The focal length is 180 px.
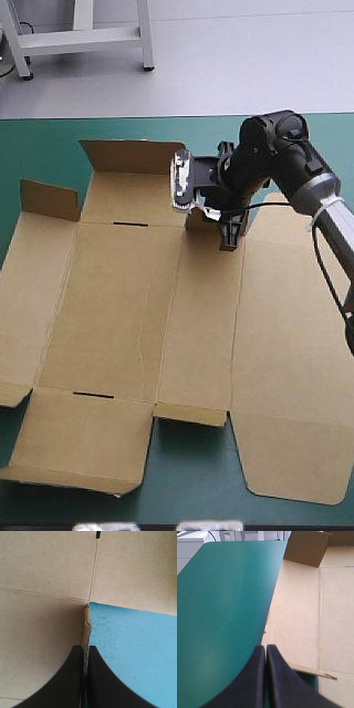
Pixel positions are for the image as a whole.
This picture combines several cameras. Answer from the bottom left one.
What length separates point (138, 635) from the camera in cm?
24.4

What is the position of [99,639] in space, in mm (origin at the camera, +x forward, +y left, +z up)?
(229, -13, -25)

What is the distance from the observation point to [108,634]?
23.2 cm

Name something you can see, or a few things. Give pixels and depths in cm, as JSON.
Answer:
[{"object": "box panels", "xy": [31, 586], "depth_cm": 19.9}]

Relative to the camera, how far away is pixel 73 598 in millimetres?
212

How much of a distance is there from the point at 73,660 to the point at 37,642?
0.121 m

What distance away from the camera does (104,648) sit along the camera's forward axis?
233mm

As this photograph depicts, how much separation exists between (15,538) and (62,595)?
0.078 m

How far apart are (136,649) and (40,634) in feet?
0.414

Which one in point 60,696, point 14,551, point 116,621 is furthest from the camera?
point 116,621

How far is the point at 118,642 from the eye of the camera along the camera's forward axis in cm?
23.7

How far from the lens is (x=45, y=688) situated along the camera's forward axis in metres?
0.073

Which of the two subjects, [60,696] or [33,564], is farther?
[33,564]

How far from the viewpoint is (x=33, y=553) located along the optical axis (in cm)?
19.6

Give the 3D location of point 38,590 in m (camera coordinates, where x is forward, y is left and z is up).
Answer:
(0.201, 0.056, 0.033)

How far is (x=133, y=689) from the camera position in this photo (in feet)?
0.817

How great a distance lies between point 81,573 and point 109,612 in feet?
0.195

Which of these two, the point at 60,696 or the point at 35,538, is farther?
the point at 35,538
